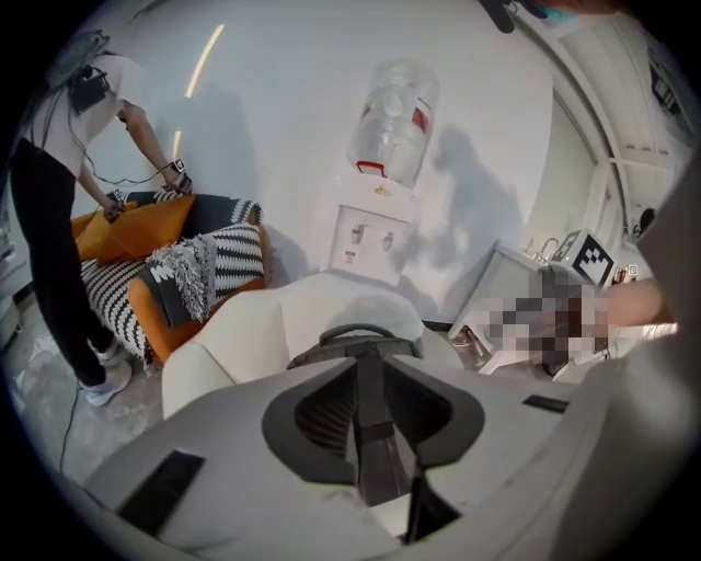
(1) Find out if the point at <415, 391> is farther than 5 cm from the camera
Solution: Yes
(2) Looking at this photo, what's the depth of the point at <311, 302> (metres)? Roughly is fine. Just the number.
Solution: 0.46
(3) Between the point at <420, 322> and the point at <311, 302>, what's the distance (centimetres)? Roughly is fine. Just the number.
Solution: 35
